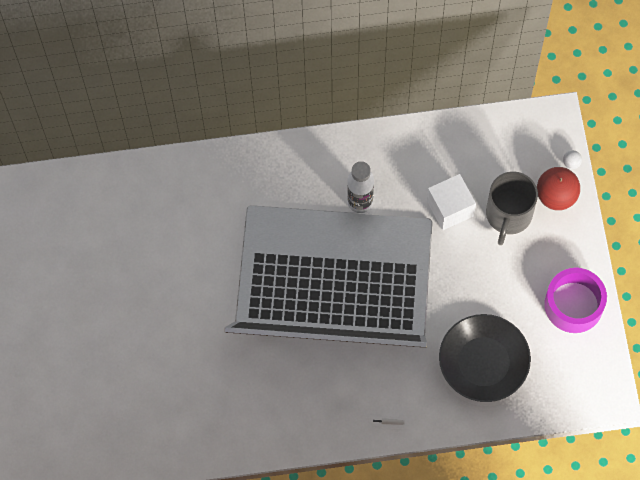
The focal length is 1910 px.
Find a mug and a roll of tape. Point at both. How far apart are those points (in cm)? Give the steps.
Mug: pixel (511, 203), depth ~ 313.3 cm
Roll of tape: pixel (581, 279), depth ~ 306.7 cm
Gap in the image plane ~ 16.2 cm
Depth gap = 313.3 - 306.7 = 6.6 cm
Distance = sqrt(gap in the image plane**2 + depth gap**2) = sqrt(16.2**2 + 6.6**2) = 17.5 cm
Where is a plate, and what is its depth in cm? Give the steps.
Pixel: (484, 358)
Opposite edges: (439, 358), (530, 358)
Span in the image = 530 - 439 = 91 px
True span ~ 14.4 cm
Distance from the camera = focal length * true span / span in the image = 1910 * 14.4 / 91 = 302.2 cm
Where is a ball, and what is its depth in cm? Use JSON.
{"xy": [572, 159], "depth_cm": 313.0}
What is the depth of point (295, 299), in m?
3.07
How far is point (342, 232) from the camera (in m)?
3.11
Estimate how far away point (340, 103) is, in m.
3.67
